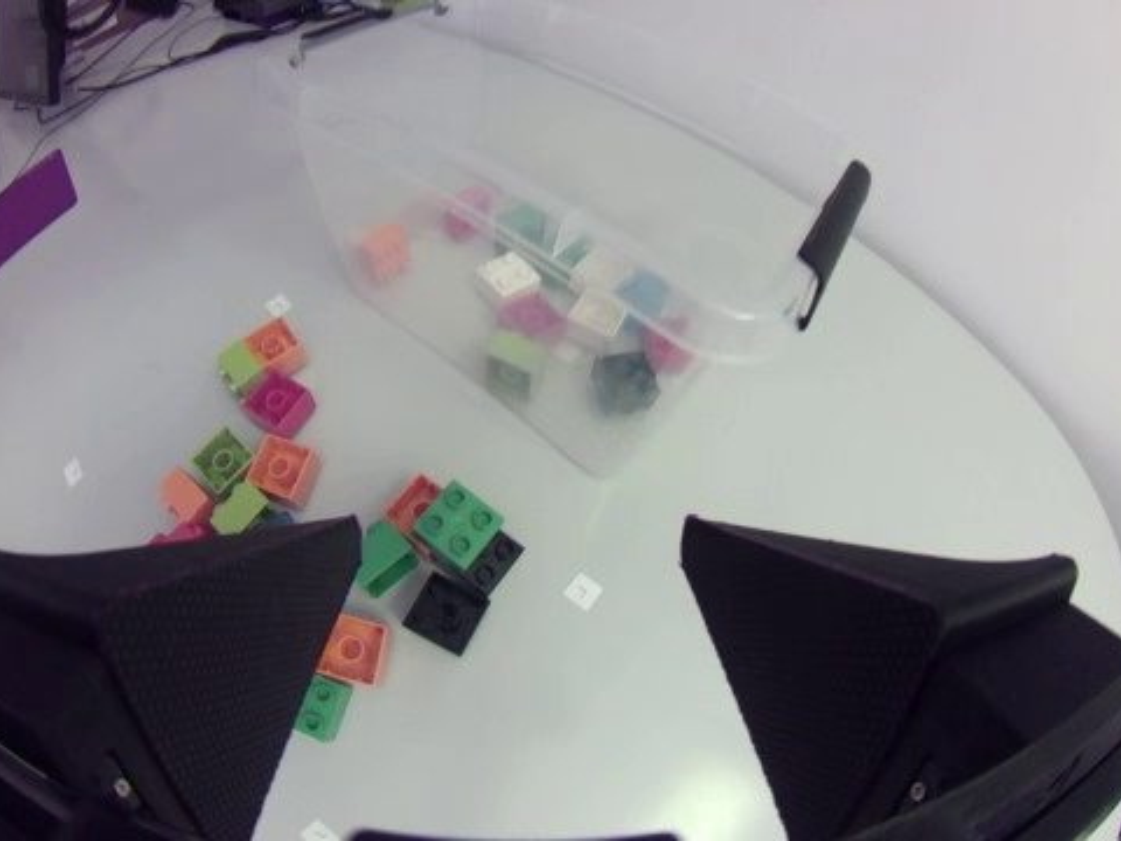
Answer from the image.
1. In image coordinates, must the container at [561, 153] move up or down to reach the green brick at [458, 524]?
down
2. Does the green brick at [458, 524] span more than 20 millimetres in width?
yes
